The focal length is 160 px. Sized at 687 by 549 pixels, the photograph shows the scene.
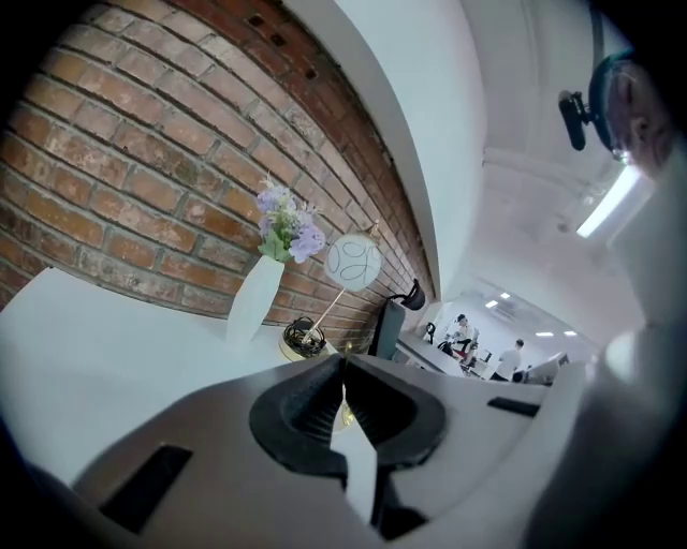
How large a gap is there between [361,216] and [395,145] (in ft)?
0.863

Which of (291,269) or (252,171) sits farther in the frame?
(291,269)

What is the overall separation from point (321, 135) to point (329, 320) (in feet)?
2.148

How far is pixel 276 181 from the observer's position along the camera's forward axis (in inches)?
12.77

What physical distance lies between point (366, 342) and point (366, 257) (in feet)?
3.226

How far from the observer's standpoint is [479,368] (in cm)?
330.2

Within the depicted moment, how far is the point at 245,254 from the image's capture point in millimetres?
345

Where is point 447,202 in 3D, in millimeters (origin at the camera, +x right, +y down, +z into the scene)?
(556, -392, 739)

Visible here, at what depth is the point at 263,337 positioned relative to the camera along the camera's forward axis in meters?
0.401

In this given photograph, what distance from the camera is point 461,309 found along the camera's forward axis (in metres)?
3.447

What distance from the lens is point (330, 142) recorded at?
0.358 metres

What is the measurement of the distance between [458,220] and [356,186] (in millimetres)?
1122

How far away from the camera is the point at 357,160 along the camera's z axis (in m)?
0.443

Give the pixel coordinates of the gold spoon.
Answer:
[348, 413]

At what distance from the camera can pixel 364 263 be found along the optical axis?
0.329 meters

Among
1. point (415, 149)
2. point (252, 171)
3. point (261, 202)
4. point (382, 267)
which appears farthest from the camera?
point (382, 267)

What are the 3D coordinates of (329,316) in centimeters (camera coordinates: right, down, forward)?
(-6.1, 18.0, 67.6)

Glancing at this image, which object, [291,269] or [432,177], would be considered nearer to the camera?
[291,269]
